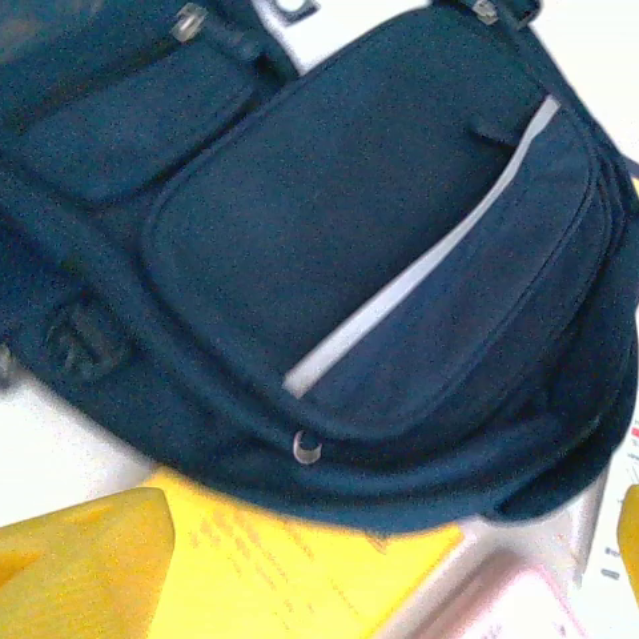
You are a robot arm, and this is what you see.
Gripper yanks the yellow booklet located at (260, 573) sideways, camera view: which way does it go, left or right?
right
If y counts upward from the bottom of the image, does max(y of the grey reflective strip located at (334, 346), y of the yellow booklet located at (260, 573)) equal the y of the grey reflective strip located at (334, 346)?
yes
